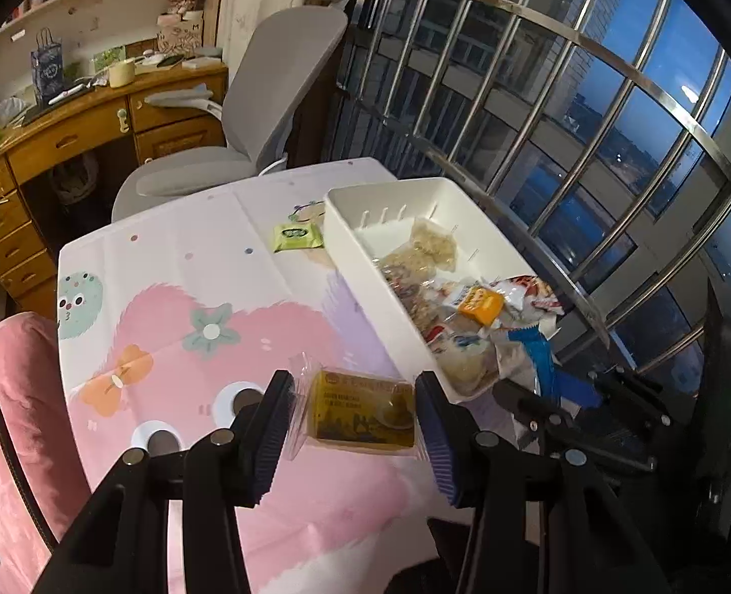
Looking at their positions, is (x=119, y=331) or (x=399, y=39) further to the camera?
(x=399, y=39)

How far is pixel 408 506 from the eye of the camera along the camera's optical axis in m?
0.283

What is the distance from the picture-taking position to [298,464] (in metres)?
0.284

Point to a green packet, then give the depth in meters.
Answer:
[297,237], 0.440 meters

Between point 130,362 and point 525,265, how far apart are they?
55.5 cm

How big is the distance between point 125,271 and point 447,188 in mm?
538

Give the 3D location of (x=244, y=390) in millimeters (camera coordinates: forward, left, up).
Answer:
(314, 133, -103)

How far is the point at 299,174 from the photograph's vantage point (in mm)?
556

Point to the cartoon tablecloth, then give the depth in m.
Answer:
[176, 272], 0.372 m

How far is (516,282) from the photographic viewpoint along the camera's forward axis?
389 mm

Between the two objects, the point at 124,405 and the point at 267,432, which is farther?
the point at 124,405

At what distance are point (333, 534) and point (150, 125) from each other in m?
1.184

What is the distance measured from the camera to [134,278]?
0.348 m

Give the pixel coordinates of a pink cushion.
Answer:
(33, 405)

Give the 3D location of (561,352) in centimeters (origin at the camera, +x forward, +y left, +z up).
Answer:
(55.7, -41.8, -11.5)

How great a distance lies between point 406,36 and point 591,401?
0.785 m

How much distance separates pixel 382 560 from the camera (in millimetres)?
240

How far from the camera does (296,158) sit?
94.8 cm

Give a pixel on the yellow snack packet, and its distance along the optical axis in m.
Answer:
(360,408), 0.106 m

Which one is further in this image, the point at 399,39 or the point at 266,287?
the point at 399,39

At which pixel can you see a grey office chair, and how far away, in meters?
(272,111), 0.564 meters

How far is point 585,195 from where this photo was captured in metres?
0.419
